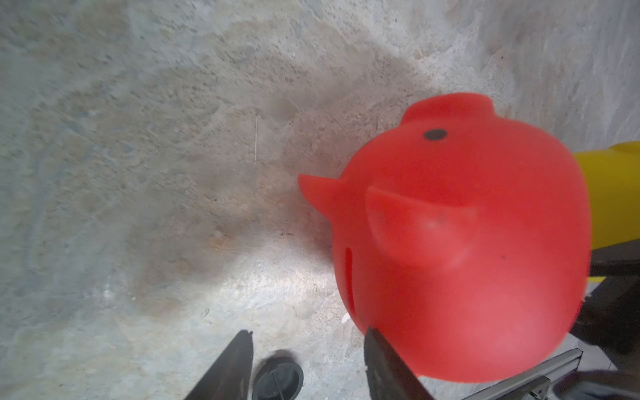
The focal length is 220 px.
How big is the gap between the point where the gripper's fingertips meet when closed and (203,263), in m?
0.063

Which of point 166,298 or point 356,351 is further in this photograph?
point 356,351

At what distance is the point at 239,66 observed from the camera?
106 mm

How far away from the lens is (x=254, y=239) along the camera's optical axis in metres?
0.125

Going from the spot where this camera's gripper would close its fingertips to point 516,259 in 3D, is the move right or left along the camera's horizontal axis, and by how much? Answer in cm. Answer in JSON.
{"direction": "right", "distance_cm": 6.1}

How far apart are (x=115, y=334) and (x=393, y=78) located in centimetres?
20.3

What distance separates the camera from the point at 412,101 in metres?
0.157

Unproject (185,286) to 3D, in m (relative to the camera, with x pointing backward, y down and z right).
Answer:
(-0.113, 0.036, -0.063)

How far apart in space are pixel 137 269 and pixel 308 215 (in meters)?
0.088

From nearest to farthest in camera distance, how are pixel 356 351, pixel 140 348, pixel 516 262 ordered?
pixel 516 262 → pixel 140 348 → pixel 356 351

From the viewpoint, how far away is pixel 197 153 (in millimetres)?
105

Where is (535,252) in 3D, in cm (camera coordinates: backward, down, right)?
(-6.7, 1.2, 6.8)

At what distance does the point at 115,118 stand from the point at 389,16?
0.509 feet

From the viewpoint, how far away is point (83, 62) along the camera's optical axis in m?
0.083

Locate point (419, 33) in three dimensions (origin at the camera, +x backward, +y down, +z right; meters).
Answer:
(-0.149, -0.110, 0.073)

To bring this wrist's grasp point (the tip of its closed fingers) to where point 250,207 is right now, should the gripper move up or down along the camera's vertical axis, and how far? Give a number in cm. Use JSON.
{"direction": "up", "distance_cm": 5.2}

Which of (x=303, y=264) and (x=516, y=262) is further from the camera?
(x=303, y=264)

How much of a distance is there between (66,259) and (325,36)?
15.5 cm

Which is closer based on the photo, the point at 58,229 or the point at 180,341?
the point at 58,229

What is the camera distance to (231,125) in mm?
109

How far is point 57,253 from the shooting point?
89 millimetres

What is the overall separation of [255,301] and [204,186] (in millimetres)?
68

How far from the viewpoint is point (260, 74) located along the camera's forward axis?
11.0 cm

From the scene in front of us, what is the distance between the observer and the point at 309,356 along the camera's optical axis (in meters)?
0.157

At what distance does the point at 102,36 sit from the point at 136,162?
0.044m

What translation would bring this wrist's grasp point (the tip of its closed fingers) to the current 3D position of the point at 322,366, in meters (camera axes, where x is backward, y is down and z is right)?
(-0.069, 0.057, 0.009)

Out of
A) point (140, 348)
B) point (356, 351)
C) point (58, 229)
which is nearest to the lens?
point (58, 229)
